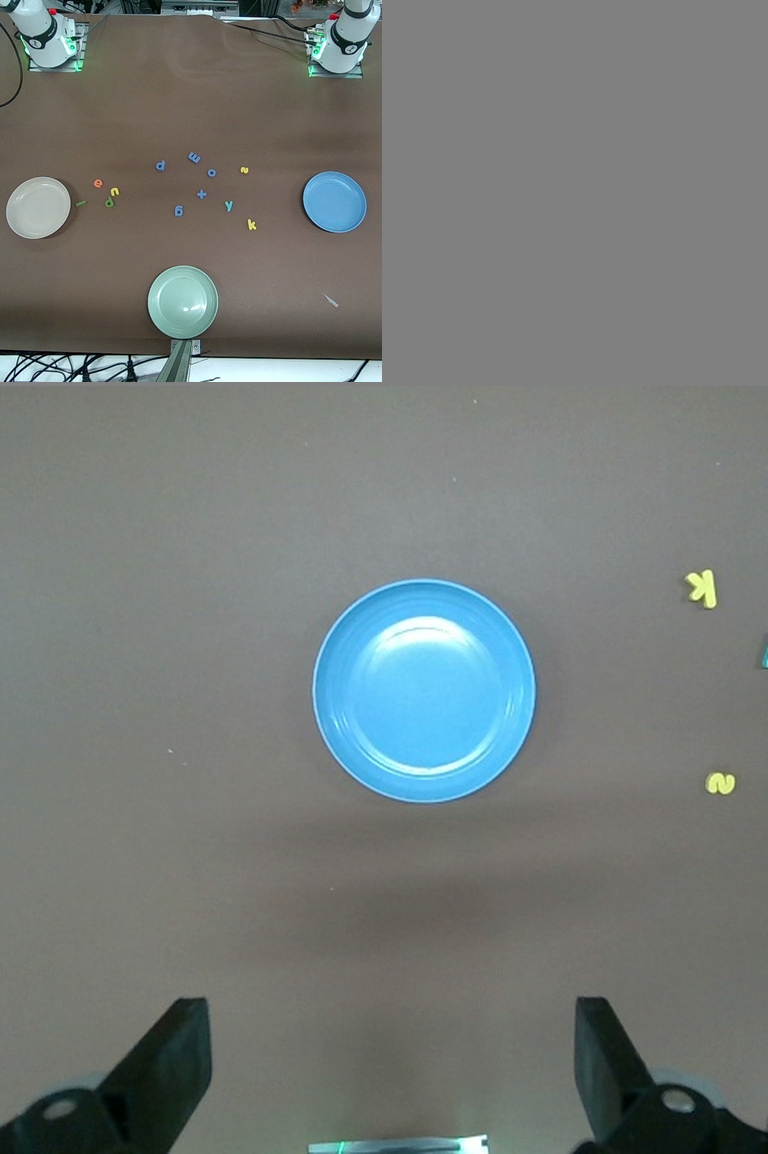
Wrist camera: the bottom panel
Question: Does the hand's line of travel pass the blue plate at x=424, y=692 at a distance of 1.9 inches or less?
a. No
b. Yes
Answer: a.

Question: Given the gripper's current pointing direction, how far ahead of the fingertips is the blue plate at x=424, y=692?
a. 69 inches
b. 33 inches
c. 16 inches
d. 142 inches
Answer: c.

